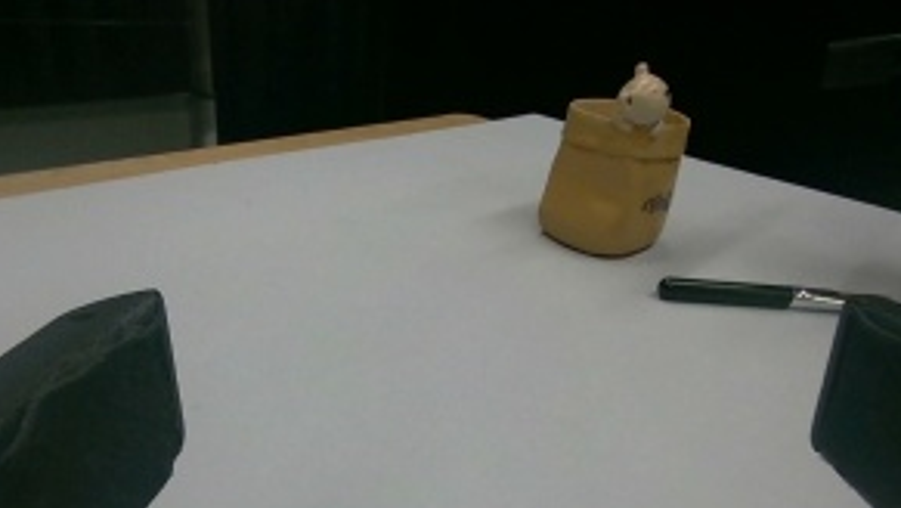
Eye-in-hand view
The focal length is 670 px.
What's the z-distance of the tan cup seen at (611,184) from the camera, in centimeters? Its depth is about 38.3 cm.
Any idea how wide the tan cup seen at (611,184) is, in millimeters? That'd be about 71 mm.
